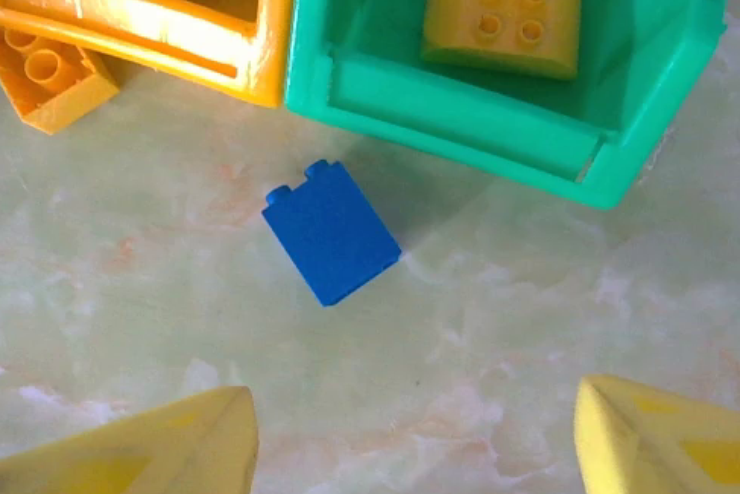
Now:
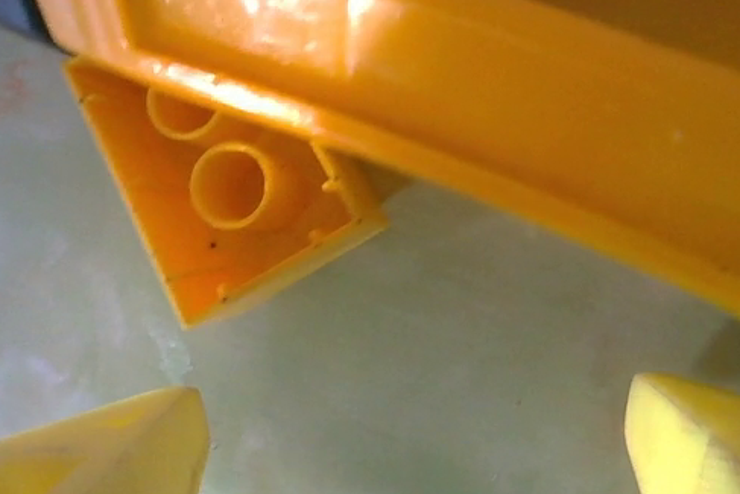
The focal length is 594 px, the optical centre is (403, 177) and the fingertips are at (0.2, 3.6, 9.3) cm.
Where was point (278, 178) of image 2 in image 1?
[63, 63]
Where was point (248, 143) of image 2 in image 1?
[51, 49]
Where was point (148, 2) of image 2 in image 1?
out of view
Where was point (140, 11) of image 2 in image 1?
out of view
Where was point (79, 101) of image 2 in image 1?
out of view
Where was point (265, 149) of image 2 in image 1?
[58, 52]
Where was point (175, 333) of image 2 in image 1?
[19, 152]
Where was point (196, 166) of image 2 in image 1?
[27, 59]
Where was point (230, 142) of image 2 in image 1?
[43, 49]
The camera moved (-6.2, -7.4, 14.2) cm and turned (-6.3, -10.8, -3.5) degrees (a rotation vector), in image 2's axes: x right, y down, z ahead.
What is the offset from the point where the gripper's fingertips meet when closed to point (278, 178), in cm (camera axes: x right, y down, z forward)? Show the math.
Match in image 1: (63, 63)
Lens distortion: small
Corrected for the turn = (63, 63) rotated by (6.3, 10.8, 3.5) degrees = (200, -10)
Parallax in y = -10 − 178 = -188 px
Pixels from centre = -10 − 177 = -187 px
Depth = (focal length × move down − pixels from centre × move ahead) / parallax = (594 × (-7.4) − (-187) × 14.2) / (-188) = (-4395.6 − (-2655.4)) / (-188) = -1740.2 / (-188) = 9.3 cm
Right of the camera = (x − centre x) × depth / focal length = (278 − 403) × 9.3 / 594 = -2.0 cm
Down from the camera = (y − centre y) × depth / focal length = (178 − 177) × 9.3 / 594 = 0.0 cm
From the fingertips = (right, down, depth) − fingertips = (-2.0, 0.0, 9.3) − (0.2, 3.6, 9.3) = (-2.2, -3.6, 0.0) cm
Between the fingers? no
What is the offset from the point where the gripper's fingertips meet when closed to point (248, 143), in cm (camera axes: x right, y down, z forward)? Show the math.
Match in image 1: (51, 49)
Lens distortion: small
Corrected for the turn = (51, 49) rotated by (6.3, 10.8, 3.5) degrees = (190, -24)
Parallax in y = -24 − 143 = -167 px
Pixels from centre = -24 − 177 = -201 px
Depth = (focal length × move down − pixels from centre × move ahead) / parallax = (594 × (-7.4) − (-201) × 14.2) / (-167) = (-4395.6 − (-2854.2)) / (-167) = -1541.4 / (-167) = 9.2 cm
Right of the camera = (x − centre x) × depth / focal length = (248 − 403) × 9.2 / 594 = -2.4 cm
Down from the camera = (y − centre y) × depth / focal length = (143 − 177) × 9.2 / 594 = -0.5 cm
From the fingertips = (right, down, depth) − fingertips = (-2.4, -0.5, 9.2) − (0.2, 3.6, 9.3) = (-2.6, -4.1, -0.1) cm
Between the fingers? no
